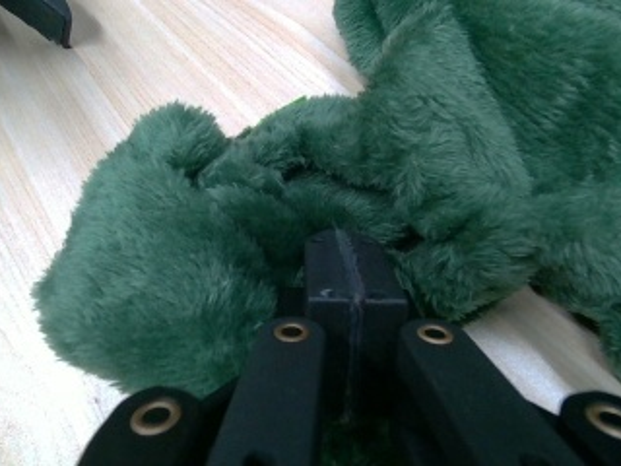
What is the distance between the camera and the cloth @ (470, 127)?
9.7 cm
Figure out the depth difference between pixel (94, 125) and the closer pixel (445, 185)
8.2 cm
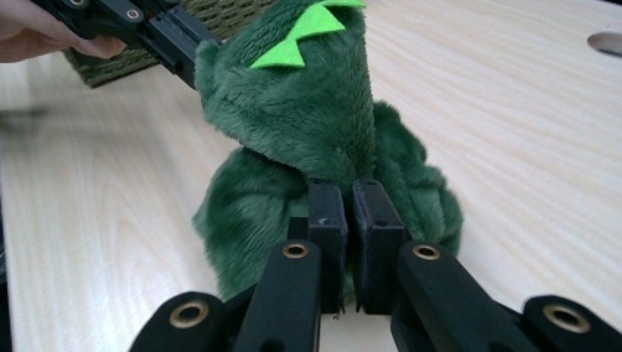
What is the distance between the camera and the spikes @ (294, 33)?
9.8 cm
